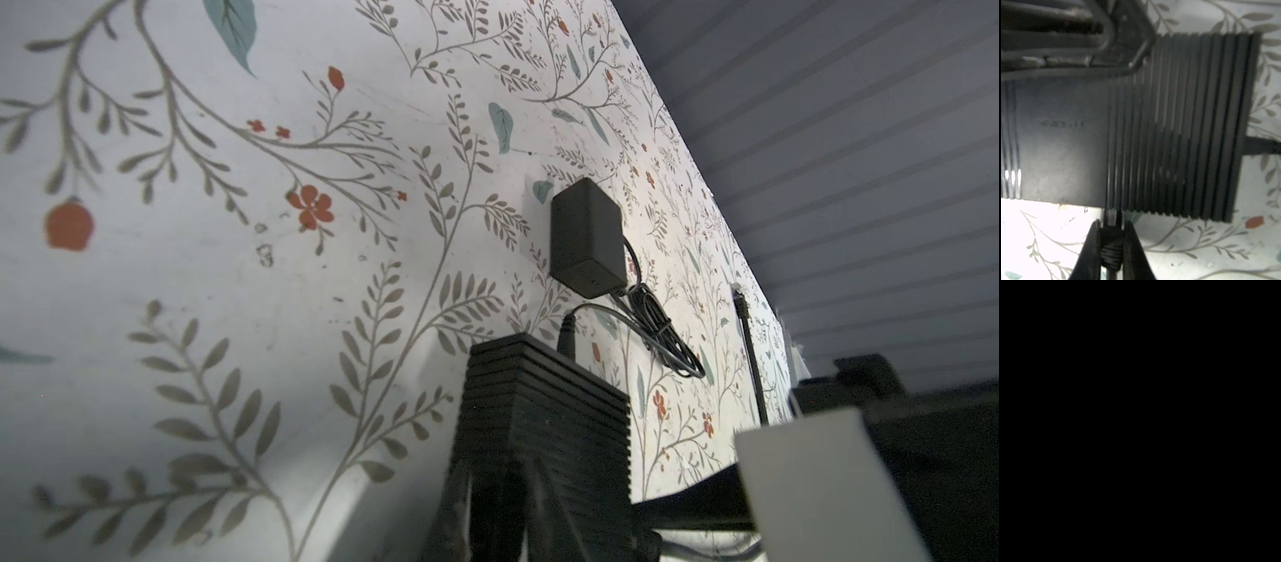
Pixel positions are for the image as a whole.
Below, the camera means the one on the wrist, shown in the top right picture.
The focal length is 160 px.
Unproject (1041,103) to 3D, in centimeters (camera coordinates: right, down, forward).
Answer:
(-4.1, -1.4, 6.1)

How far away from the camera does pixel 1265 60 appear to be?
8.8 centimetres

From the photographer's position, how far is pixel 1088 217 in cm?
9.7

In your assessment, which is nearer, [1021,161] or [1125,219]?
[1021,161]

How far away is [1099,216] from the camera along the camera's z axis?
9.7 centimetres

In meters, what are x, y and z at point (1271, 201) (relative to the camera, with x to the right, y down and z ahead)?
(0.068, 0.031, 0.102)

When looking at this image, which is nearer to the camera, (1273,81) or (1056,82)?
(1056,82)

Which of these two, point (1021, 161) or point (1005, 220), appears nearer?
point (1021, 161)

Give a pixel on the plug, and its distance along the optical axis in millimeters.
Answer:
(1111, 243), 79 millimeters

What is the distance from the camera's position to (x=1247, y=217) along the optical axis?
10.2 cm

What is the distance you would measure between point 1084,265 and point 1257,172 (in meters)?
0.095

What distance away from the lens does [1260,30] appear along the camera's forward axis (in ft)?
0.282

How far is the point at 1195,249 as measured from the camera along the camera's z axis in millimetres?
104

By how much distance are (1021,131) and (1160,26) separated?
0.263 ft

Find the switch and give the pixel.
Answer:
(1064, 146)

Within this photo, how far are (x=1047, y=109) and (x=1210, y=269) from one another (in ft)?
0.408

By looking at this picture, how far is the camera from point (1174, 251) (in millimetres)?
104

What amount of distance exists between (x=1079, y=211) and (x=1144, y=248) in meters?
0.045

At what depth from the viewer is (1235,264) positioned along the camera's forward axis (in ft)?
0.352
